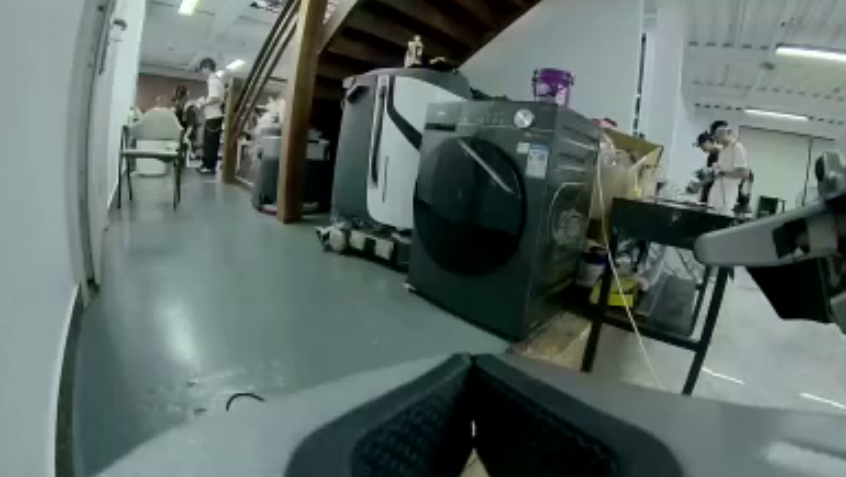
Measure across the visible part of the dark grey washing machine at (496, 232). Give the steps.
Real size ≈ 81.8 cm
Opposite edges: (483, 327), (516, 103)
Size in pixels = √((516 − 483)² + (327 − 103)²) = 226 px
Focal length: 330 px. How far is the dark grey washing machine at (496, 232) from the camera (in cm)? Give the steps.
Depth = focal length × real size ÷ size in pixels = 330 × 81.8 ÷ 226 = 119.4 cm
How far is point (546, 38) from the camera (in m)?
2.47
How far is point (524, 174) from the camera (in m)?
1.07
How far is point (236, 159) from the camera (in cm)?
353.0
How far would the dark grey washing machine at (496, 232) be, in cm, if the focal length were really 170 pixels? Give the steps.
Depth = focal length × real size ÷ size in pixels = 170 × 81.8 ÷ 226 = 61.5 cm
